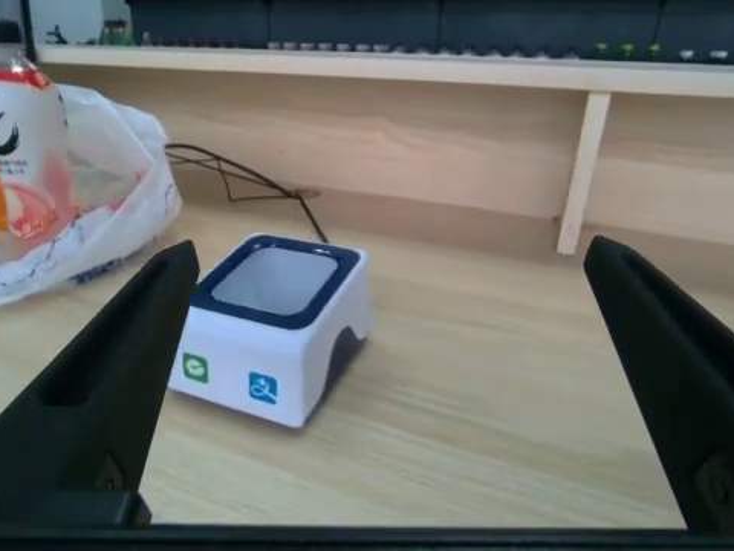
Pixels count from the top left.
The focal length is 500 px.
depth of the surface at (352, 262)
I need it in centimetres.

33.8 cm

Which of the surface at (32, 435) or the surface at (499, 360) is the shorter distance from the camera?

the surface at (32, 435)

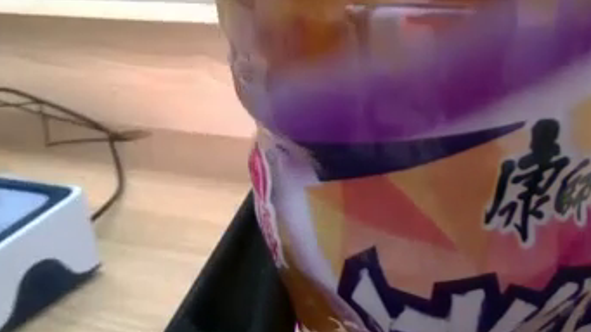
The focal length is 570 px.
depth of the surface at (106, 217)
I need it in centimetres.

56.7 cm

Which of the surface at (127, 312) or the surface at (203, 106) is the shorter distance from the camera?

the surface at (127, 312)

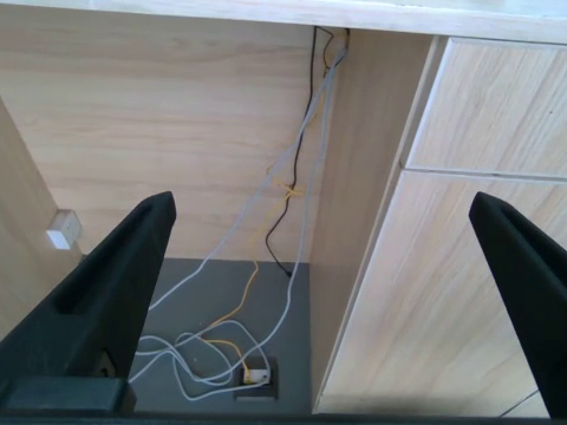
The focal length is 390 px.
depth of the surface at (254, 122)
I need it in centimetres.

95.6 cm

Which of the surface at (346, 341) or the surface at (217, 230) is the shorter distance from the camera?

the surface at (346, 341)

